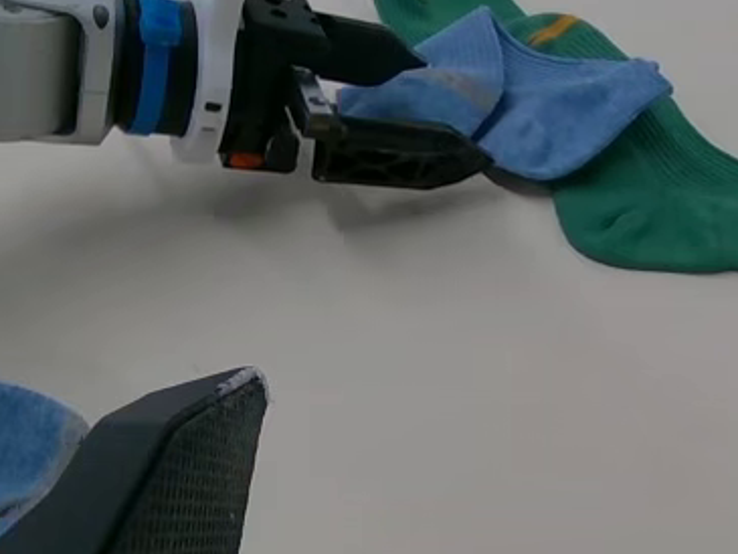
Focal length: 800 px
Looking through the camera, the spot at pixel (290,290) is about 0.314 metres away.
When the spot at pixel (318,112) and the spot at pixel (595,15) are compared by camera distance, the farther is the spot at pixel (595,15).
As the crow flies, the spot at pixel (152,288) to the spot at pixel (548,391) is 0.156 metres.
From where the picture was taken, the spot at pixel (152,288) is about 0.316 metres away.
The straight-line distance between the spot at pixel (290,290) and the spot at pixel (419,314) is 0.052 metres.
